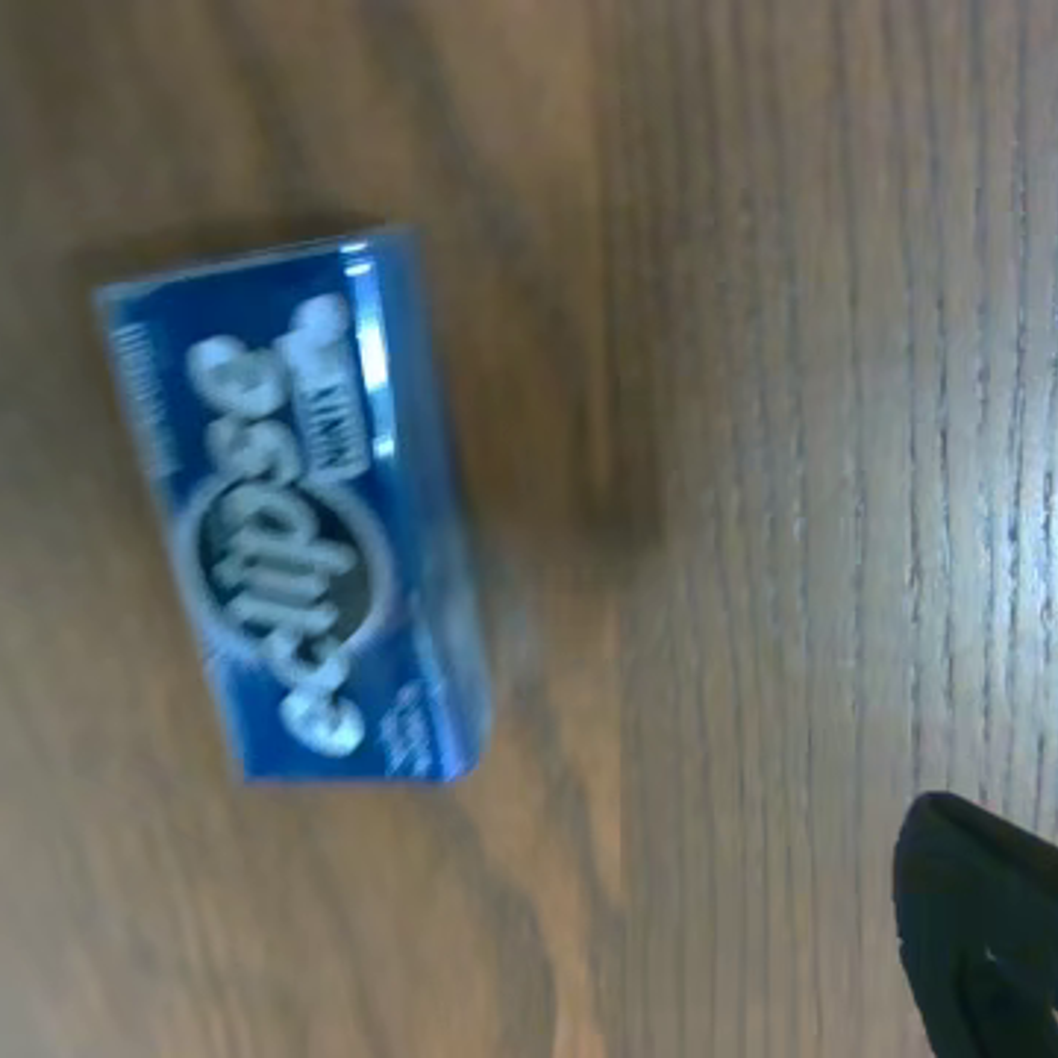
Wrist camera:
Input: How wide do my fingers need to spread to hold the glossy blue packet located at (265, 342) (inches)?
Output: approximately 1.6 in
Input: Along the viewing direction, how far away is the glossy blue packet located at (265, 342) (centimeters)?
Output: approximately 11.8 cm
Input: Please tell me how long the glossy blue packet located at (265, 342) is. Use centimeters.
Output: approximately 7.5 cm
